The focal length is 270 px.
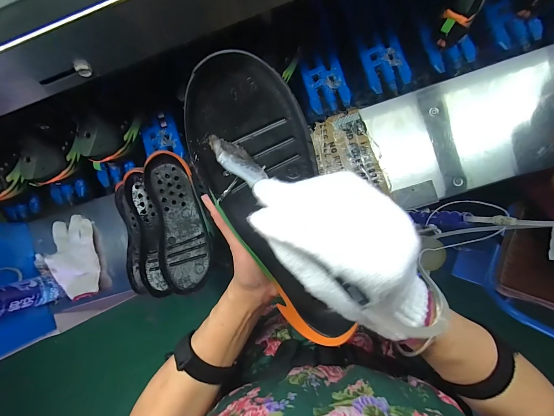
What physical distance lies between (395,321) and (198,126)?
0.701 ft

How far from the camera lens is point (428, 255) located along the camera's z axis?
0.59 m

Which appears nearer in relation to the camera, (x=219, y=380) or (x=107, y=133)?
(x=219, y=380)

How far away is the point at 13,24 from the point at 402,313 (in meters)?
0.42

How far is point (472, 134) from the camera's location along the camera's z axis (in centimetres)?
107.3

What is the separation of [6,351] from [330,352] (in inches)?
28.29

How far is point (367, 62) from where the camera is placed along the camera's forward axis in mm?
623

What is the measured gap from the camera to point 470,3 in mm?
486

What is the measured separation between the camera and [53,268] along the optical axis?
0.62 metres

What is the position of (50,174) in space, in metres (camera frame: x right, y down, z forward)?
(-0.510, -0.076, 0.613)

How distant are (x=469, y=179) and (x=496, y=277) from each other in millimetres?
446

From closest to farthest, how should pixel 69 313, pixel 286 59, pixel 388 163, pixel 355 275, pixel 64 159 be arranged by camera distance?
1. pixel 355 275
2. pixel 286 59
3. pixel 64 159
4. pixel 69 313
5. pixel 388 163

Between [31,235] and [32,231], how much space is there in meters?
0.01

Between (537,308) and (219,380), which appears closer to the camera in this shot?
(219,380)

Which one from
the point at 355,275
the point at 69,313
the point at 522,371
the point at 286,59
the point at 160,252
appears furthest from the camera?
the point at 69,313

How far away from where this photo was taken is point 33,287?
1.932ft

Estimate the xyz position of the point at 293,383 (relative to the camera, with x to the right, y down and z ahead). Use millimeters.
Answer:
(14, 155, 239)

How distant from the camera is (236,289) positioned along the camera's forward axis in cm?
28.7

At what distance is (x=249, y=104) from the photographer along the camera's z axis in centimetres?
21.0

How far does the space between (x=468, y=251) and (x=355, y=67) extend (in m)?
0.74

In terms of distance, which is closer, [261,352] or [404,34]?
[261,352]

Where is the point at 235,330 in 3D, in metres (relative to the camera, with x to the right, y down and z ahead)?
(-0.045, 0.132, 0.293)

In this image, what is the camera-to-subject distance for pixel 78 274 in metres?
0.62
